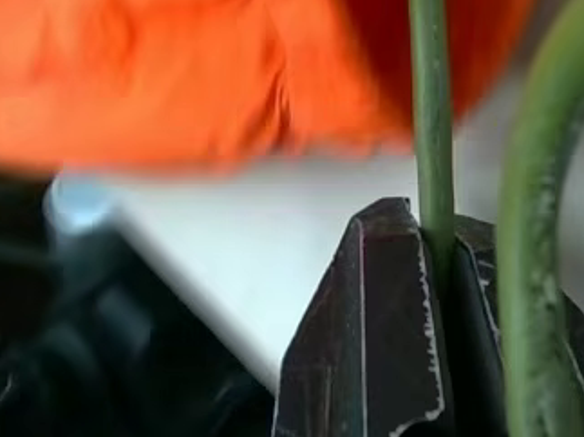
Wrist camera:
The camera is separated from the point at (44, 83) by 17.0 centimeters.
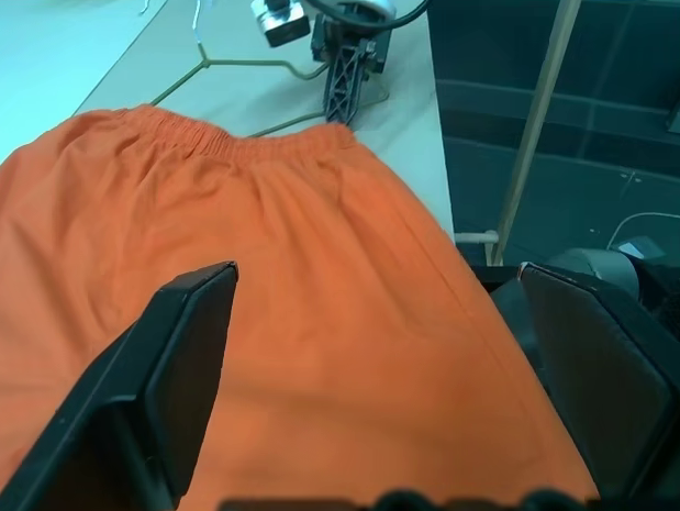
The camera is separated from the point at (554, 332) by 9.1 centimeters.
